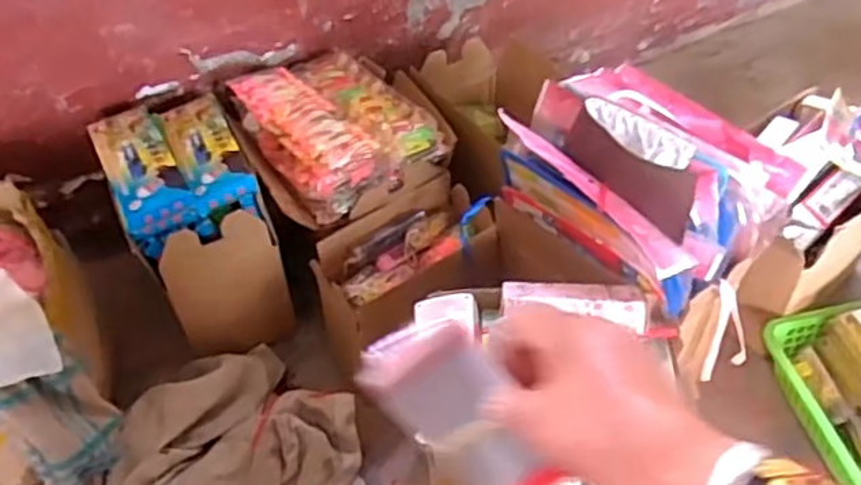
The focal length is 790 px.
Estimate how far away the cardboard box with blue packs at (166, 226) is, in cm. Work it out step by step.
Edges: (141, 105), (232, 353)
Physical size ≈ 31.3 cm
Size in pixels = √((232 − 141)² + (353 − 105)²) = 264 px
Depth = focal length × physical size / size in pixels = 790 × 31.3 / 264 = 93.7 cm
